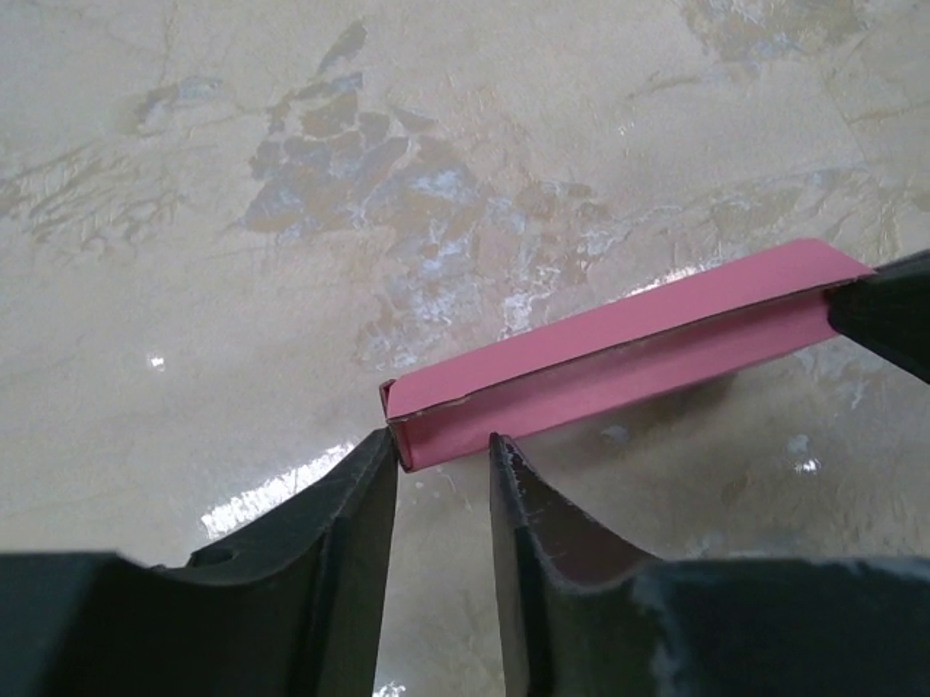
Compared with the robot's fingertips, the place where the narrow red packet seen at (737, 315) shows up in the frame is higher.
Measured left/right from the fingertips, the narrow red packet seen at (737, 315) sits 7.8 centimetres right.
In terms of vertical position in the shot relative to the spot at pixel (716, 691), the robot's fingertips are further up.
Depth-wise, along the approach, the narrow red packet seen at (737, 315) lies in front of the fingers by 2.6 centimetres.
